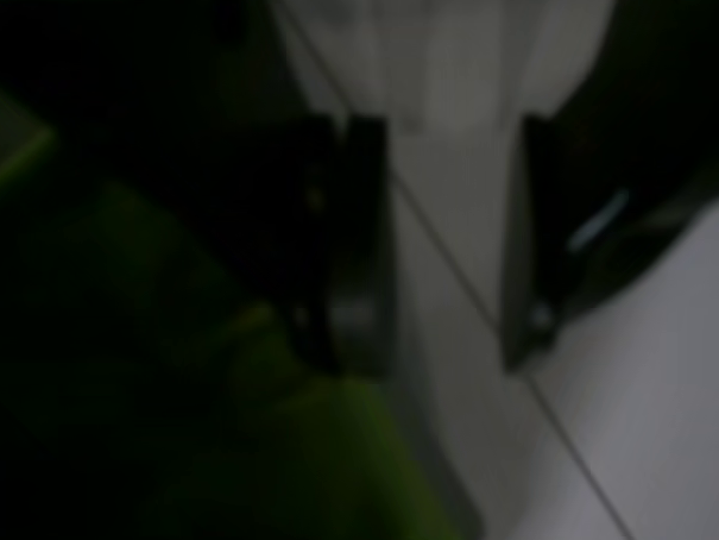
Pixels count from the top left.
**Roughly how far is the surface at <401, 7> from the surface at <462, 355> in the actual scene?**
97 mm

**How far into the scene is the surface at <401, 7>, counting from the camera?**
166 mm

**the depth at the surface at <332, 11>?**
169 mm

